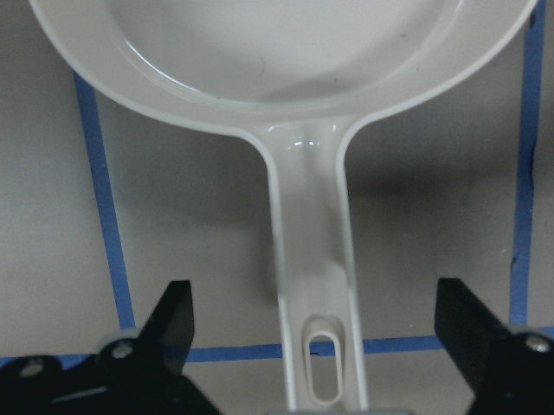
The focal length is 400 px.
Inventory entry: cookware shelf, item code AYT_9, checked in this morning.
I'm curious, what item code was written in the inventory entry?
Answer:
The item code in the entry is AYT_9.
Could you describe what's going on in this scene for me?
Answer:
A shiny white object that looks like a pan rests on a grey surface, with its handle pointing toward the camera's side of the view. Blue tape lines run along the left, right and bottom of the area. The black fingers of a gripper reach in from the two lower corners.
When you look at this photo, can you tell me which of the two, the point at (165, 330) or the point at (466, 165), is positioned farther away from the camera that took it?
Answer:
The point at (466, 165)
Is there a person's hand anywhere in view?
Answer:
No, there is no hand in view.
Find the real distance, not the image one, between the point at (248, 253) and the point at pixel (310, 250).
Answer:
7.0 centimetres
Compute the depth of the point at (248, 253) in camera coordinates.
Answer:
23.4 centimetres
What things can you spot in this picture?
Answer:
I can see a glossy white pan-like object with a long handle, strips of blue tape on a grey surface, and two black gripper fingers.
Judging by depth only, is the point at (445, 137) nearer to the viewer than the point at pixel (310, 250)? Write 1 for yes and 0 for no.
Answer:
0
